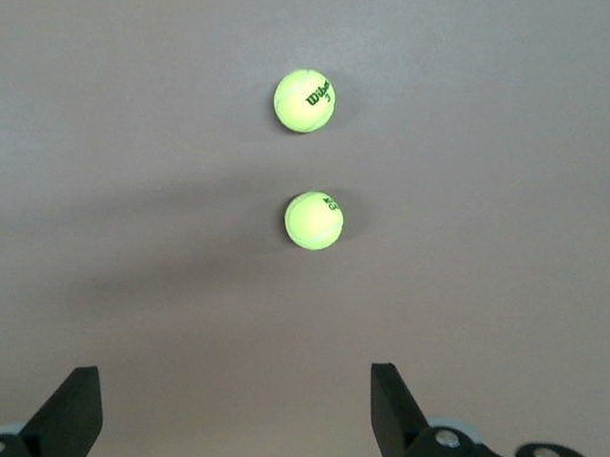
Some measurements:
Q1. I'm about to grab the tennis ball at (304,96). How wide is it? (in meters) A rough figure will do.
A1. 0.06 m

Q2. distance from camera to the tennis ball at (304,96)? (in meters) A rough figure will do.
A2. 0.49 m

